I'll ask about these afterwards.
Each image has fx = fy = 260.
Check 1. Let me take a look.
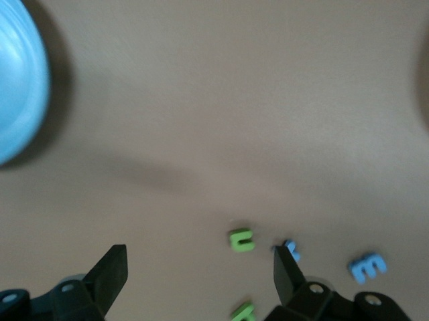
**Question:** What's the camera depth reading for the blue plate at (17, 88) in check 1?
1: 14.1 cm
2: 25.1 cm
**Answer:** 2

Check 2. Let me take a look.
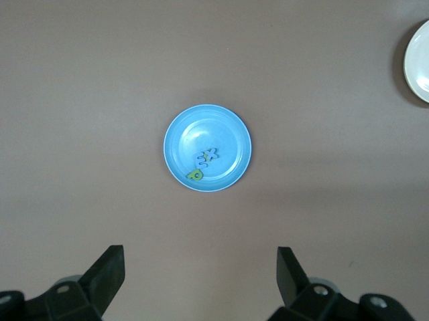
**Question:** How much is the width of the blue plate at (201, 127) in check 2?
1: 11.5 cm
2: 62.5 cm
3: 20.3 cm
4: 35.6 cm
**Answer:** 3

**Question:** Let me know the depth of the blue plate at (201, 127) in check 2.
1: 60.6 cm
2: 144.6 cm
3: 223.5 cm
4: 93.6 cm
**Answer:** 1

